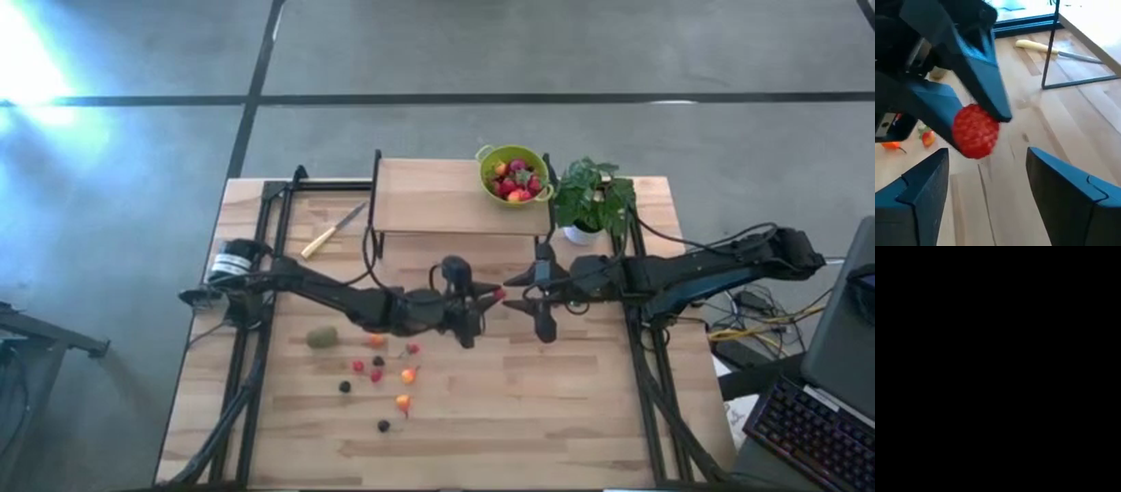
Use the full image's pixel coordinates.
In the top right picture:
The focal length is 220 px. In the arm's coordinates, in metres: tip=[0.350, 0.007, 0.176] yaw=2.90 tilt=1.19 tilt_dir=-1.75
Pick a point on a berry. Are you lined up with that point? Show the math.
Berry: pixel (974, 130)
Spot straight below the gripper: (992, 159)
Gap right in the picture ≈ -0.006 m
Gap up in the picture ≈ 0.000 m
Picture right, in the arm's axes = (cos(yaw), sin(yaw)) = (cos(2.90), sin(2.90)) = (-0.971, 0.239)
Picture up, in the arm's axes = (-sin(yaw), cos(yaw)) = (-0.239, -0.971)
Move = gap right × picture right + gap up × picture up = -0.006 × (-0.971, 0.239) + 0.000 × (-0.239, -0.971) = (0.006, -0.001) m
Goal = tip + move = (0.350, 0.007) + (0.006, -0.001) = (0.356, 0.006) m
Length of the move = √(0.006² + (-0.001)²) = 0.006 m
Lined up (within 0.02 m)? 0.006 < 0.02, so yes
